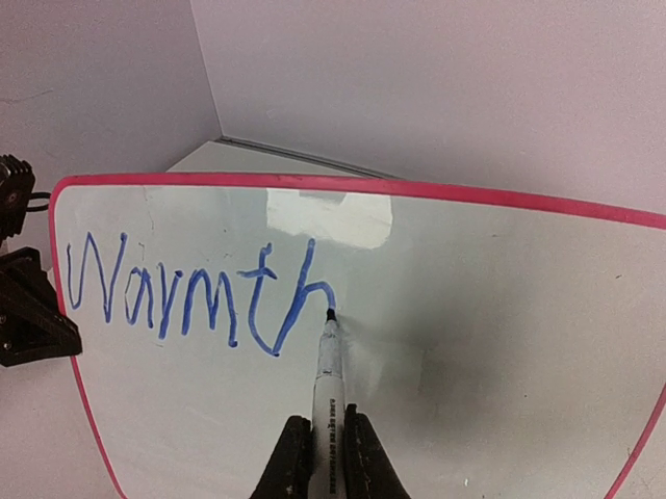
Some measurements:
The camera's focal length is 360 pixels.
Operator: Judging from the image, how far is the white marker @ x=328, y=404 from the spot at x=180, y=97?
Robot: About 73.8 centimetres apart.
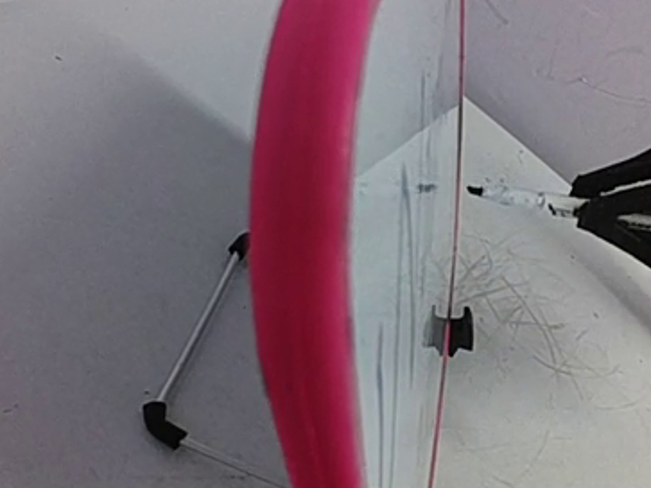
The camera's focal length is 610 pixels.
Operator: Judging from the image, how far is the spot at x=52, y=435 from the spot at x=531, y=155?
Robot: About 64.6 centimetres apart.
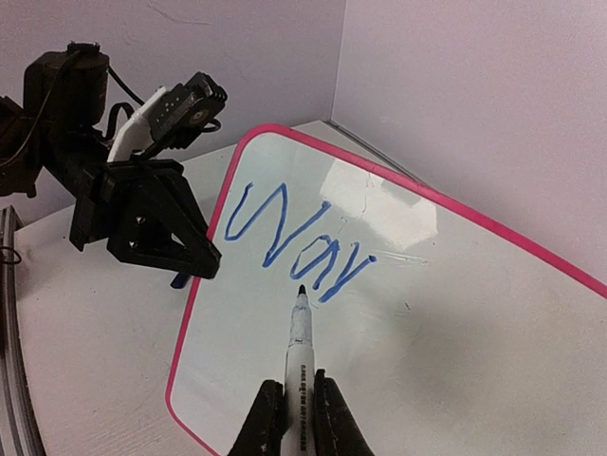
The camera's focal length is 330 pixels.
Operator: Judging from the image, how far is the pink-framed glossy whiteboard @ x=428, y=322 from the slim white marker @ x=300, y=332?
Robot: About 8.0 centimetres apart.
